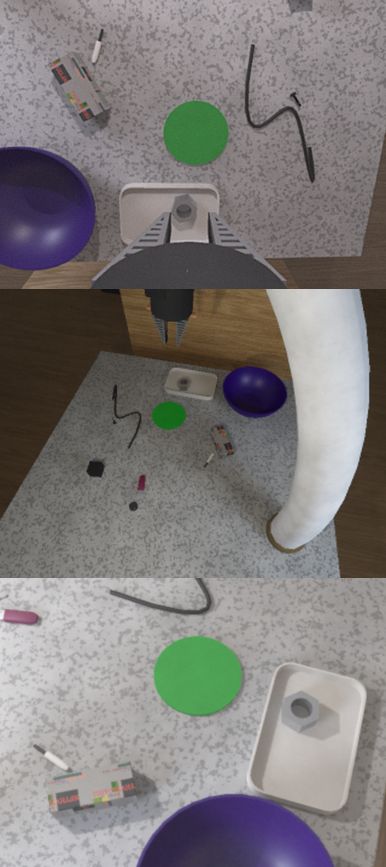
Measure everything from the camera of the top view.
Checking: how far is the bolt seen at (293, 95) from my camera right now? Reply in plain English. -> The distance between the lens and the bolt seen at (293, 95) is 40.8 centimetres.
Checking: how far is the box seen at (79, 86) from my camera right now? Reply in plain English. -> The distance between the lens and the box seen at (79, 86) is 37.0 centimetres.
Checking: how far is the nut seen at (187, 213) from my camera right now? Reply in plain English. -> The distance between the lens and the nut seen at (187, 213) is 44.4 centimetres.
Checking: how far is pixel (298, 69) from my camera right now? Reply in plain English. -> The distance between the lens and pixel (298, 69) is 40.7 centimetres.
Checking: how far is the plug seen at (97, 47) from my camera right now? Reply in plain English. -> The distance between the lens and the plug seen at (97, 47) is 37.9 centimetres.
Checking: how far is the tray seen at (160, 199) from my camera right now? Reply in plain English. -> The distance between the lens and the tray seen at (160, 199) is 44.6 centimetres.
